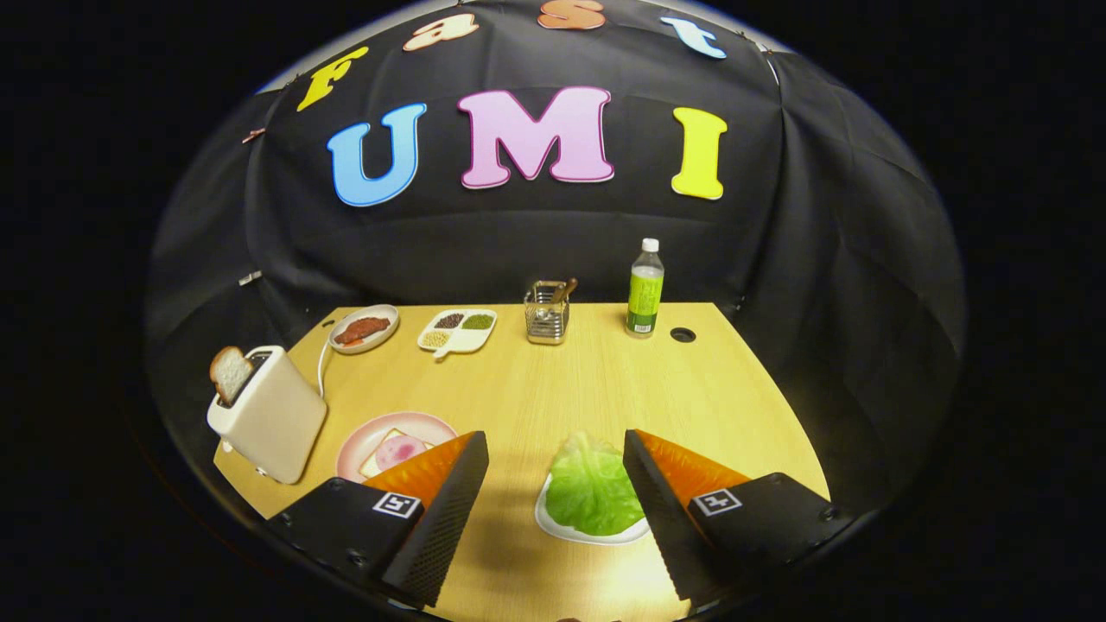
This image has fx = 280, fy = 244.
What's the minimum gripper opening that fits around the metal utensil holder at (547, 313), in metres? 0.085 metres
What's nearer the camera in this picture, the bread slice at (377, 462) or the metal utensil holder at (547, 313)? the bread slice
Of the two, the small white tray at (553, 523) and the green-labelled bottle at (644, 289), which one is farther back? the green-labelled bottle
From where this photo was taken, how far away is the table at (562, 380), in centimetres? 46.0 centimetres
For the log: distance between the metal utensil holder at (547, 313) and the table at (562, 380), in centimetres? 14.9 centimetres
